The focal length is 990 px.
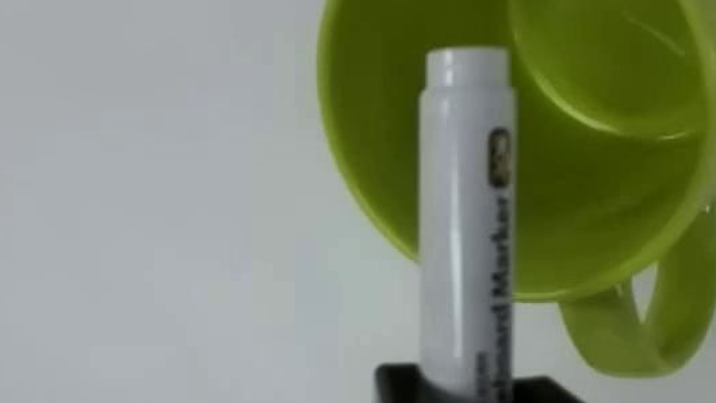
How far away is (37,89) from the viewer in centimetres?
42.3

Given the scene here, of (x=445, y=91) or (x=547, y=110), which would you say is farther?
(x=547, y=110)

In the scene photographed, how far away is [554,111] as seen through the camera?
274 mm

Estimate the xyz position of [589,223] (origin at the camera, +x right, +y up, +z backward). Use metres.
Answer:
(0.052, -0.005, -0.228)

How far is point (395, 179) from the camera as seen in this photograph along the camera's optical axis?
0.232 metres

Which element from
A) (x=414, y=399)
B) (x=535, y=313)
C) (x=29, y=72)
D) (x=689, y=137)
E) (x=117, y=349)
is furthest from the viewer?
(x=117, y=349)

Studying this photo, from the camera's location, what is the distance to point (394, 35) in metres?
0.234

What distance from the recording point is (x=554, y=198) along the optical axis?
0.806ft

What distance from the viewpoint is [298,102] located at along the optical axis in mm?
348

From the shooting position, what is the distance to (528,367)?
33.6 cm

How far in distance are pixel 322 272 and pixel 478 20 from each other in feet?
0.460

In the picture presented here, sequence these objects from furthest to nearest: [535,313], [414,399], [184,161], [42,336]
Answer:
[42,336]
[184,161]
[535,313]
[414,399]

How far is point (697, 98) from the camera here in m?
0.259

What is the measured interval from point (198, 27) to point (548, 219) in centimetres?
17.4

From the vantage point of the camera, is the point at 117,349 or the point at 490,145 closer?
the point at 490,145

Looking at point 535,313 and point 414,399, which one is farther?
point 535,313

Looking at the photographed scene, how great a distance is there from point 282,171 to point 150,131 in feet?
0.209

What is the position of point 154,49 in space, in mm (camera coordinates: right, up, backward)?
(-76, 56, -377)

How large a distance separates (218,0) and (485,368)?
22.4 cm

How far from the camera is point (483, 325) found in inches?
6.31

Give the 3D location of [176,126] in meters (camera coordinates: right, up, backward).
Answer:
(-0.070, 0.029, -0.385)

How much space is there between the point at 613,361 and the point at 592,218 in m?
0.033

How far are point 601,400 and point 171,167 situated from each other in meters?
0.187
